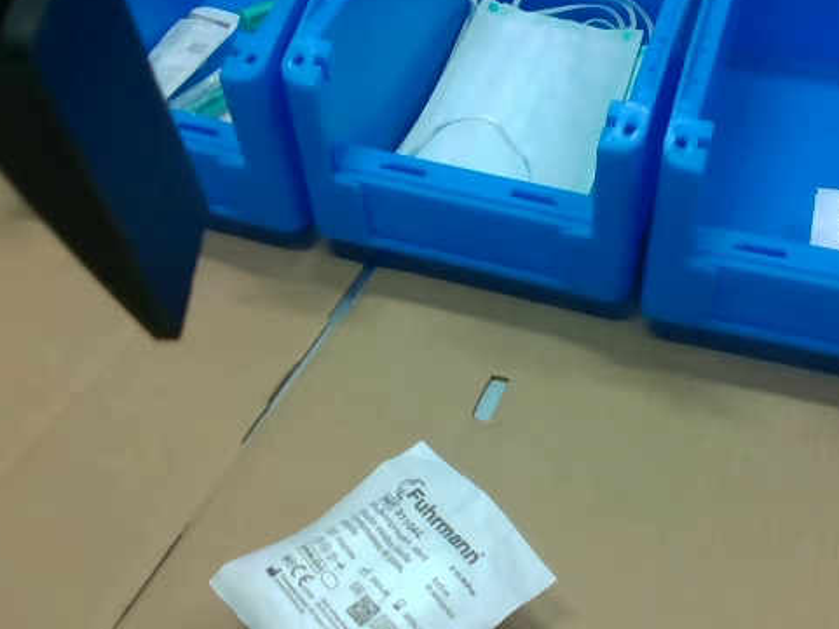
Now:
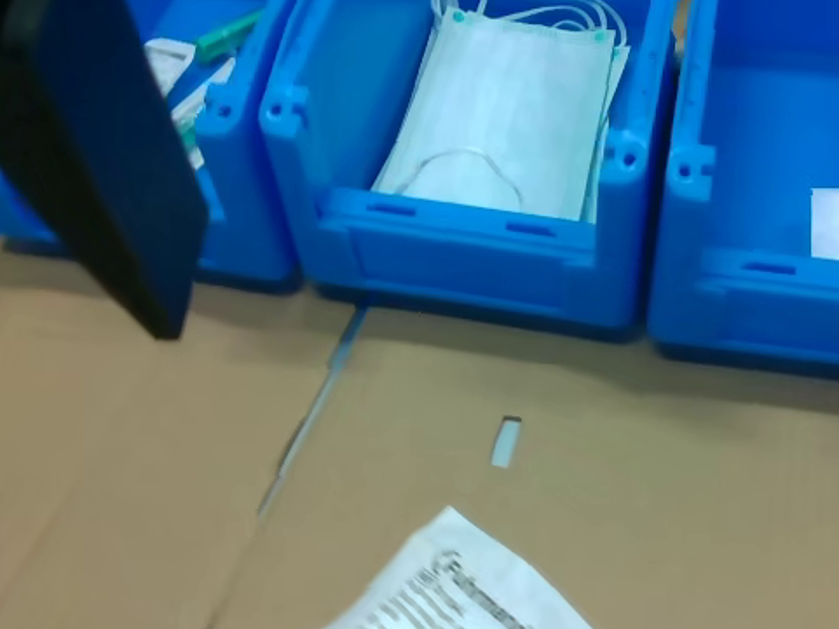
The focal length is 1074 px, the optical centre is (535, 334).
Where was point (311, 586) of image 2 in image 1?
[285, 510]
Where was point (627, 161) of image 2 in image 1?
[626, 130]
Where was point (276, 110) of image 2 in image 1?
[298, 60]
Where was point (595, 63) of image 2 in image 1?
[620, 59]
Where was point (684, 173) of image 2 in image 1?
[681, 144]
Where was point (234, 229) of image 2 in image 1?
[253, 177]
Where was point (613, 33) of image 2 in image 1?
[641, 33]
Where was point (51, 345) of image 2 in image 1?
[71, 275]
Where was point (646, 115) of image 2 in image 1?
[649, 90]
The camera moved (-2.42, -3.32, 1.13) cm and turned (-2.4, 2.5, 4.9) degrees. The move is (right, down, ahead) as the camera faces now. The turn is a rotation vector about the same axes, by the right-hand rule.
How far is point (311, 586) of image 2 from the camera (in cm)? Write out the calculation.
In image 1: (285, 510)
Lens distortion: small
With the camera's turn undone = (285, 510) rotated by (2.4, -2.5, -4.9) degrees = (251, 489)
Parallax in y = 489 − 586 = -97 px
Pixels from centre = 489 − 334 = 155 px
Depth = (focal length × move down − pixels from centre × move ahead) ÷ parallax = (1074 × (-3.32) − 155 × 1.13) ÷ (-97) = (-3565.68 − 175.15) ÷ (-97) = -3740.83 ÷ (-97) = 38.6 cm
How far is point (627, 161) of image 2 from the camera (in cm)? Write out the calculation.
In image 1: (626, 130)
Lens distortion: small
With the camera's turn undone = (626, 130) rotated by (2.4, -2.5, -4.9) degrees = (560, 78)
Parallax in y = 78 − 161 = -83 px
Pixels from centre = 78 − 334 = -256 px
Depth = (focal length × move down − pixels from centre × move ahead) ÷ parallax = (1074 × (-3.32) − (-256) × 1.13) ÷ (-83) = (-3565.68 − (-289.28)) ÷ (-83) = -3276.4 ÷ (-83) = 39.5 cm
